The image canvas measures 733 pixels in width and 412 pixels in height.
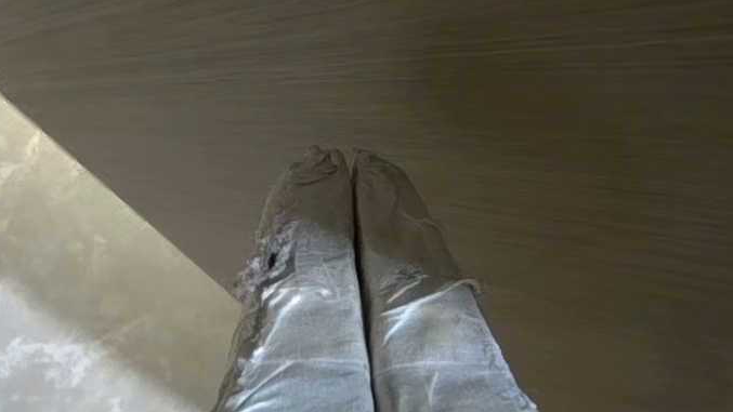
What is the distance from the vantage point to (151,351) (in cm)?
50.2

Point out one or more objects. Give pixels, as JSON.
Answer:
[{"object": "wood grain", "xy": [565, 94]}]

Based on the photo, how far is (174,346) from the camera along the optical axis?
0.52 meters

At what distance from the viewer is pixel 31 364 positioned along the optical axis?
1.444 ft

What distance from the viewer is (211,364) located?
0.54 meters

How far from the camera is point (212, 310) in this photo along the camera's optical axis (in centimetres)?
53.9

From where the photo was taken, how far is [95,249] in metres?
0.46

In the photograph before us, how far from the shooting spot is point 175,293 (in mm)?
514

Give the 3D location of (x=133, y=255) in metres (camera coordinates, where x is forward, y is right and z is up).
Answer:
(0.486, -0.167, -0.036)

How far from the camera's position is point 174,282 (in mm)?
513
